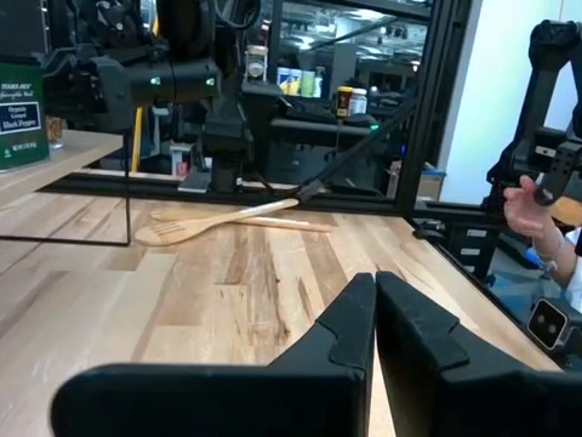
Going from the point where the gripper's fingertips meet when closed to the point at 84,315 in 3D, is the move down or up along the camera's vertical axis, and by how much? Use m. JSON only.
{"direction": "down", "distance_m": 0.075}

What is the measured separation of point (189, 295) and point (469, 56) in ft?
9.723

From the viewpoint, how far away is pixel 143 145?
44.33 inches

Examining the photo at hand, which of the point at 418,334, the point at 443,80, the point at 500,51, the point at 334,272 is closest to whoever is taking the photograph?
the point at 418,334

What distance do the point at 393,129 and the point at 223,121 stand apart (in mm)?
327

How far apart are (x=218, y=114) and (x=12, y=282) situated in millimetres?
395

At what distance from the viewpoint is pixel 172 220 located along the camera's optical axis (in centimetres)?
65.5

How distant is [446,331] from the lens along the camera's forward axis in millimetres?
65

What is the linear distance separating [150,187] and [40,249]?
0.844 feet

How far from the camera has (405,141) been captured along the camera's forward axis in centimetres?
79.4

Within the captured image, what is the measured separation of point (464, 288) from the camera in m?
0.525

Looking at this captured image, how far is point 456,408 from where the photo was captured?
4.9 centimetres

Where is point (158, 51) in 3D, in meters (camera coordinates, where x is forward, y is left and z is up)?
(0.412, 0.133, 0.169)

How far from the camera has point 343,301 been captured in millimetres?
82

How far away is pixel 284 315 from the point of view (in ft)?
1.422

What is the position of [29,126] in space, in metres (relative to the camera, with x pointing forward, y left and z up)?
(0.338, 0.211, 0.074)

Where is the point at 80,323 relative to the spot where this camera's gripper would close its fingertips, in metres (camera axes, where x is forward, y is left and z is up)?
(0.286, 0.221, -0.080)

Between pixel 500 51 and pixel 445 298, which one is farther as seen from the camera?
pixel 500 51

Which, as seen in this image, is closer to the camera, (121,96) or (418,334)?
(418,334)

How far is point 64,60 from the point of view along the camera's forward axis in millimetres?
369

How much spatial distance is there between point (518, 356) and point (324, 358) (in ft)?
1.384

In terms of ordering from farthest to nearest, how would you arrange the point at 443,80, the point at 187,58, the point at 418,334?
1. the point at 443,80
2. the point at 187,58
3. the point at 418,334

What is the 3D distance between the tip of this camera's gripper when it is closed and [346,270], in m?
0.446

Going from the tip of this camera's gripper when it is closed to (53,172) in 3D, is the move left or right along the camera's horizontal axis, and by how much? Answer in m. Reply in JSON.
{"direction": "left", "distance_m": 0.219}

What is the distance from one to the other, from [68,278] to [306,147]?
0.860 metres

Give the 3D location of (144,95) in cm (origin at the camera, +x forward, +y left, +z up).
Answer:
(41.3, 14.6, 12.4)

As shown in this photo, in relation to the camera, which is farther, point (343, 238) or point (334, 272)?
point (343, 238)
